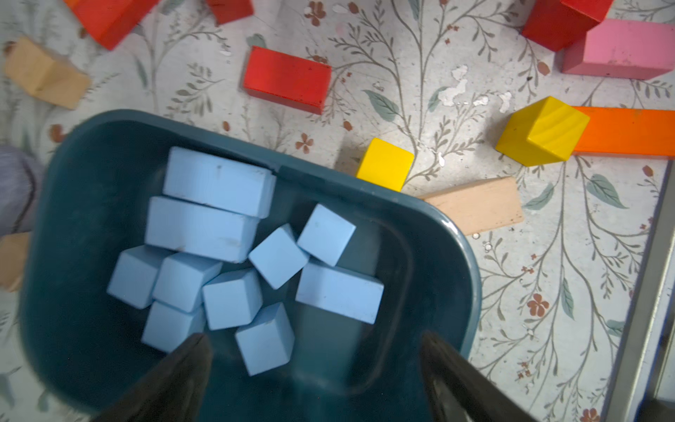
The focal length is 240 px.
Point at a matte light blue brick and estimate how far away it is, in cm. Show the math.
Pixel: (188, 227)
Endpoints: (194, 254), (205, 206)
Size in pixels = sqrt((205 - 194)**2 + (254 - 206)**2) = 49 px
Real size ~ 3.0 cm
Depth = focal length * real size / size in pixels = 240 * 3.0 / 49 = 14.7 cm
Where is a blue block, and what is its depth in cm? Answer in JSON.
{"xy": [223, 183], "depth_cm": 14.8}
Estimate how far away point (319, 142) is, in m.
0.177
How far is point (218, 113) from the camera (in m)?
0.180
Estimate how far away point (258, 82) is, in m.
0.168
